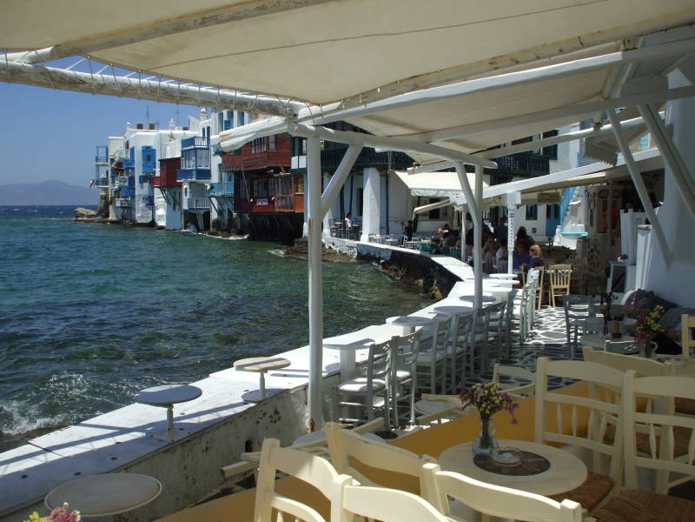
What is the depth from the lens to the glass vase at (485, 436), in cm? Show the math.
Opposite edges: (485, 415), (485, 456)
Real size parallel to the image plane ≈ 19.9 cm
Size in the image = 456 − 415 = 41 px
Focal length ≈ 660 px
Distance from the camera = focal length × real size / size in the image = 660 × 19.9 / 41 = 320.3 cm
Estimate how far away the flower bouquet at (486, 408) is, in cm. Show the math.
Opposite edges: (488, 382), (488, 456)
Real size parallel to the image plane ≈ 36.4 cm
Size in the image = 456 − 382 = 74 px
Distance from the camera = focal length × real size / size in the image = 660 × 36.4 / 74 = 324.6 cm
